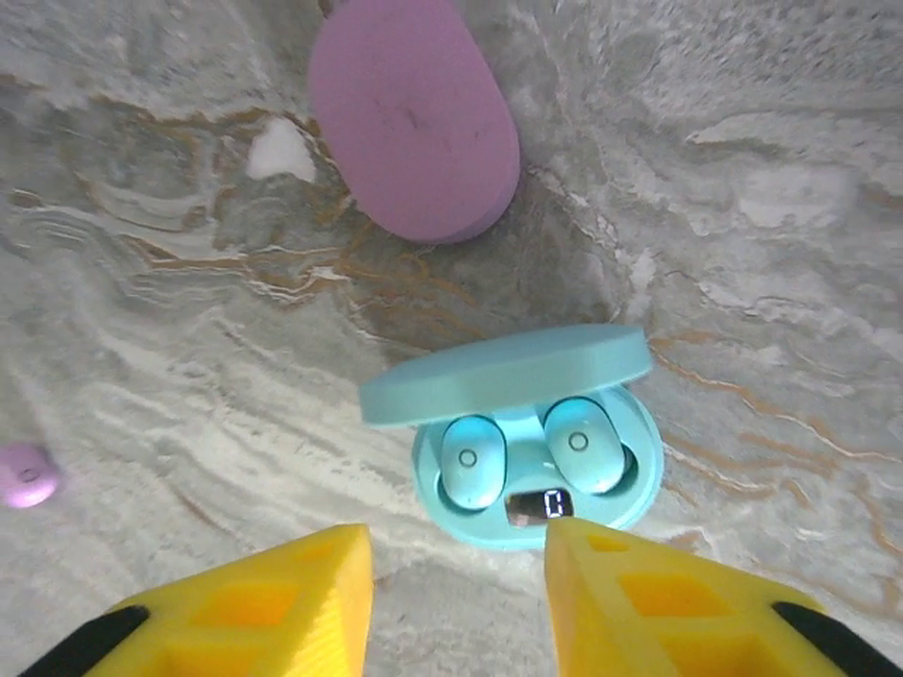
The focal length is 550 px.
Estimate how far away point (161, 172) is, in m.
0.167
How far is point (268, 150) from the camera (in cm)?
15.8
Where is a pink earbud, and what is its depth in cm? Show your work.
Pixel: (30, 478)
Endpoints: (29, 443), (29, 507)
Apparent span = 507 - 443 = 64 px
True span ≈ 2.0 cm
Depth = focal length × true span / apparent span = 550 × 2.0 / 64 = 17.2 cm
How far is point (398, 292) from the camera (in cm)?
15.2
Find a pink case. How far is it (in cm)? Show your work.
Pixel: (412, 113)
Endpoints: (334, 155), (494, 79)
Apparent span = √((494 - 334)² + (155 - 79)²) = 177 px
True span ≈ 4.0 cm
Depth = focal length × true span / apparent span = 550 × 4.0 / 177 = 12.4 cm
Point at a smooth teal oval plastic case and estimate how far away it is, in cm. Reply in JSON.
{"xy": [505, 381], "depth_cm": 9.3}
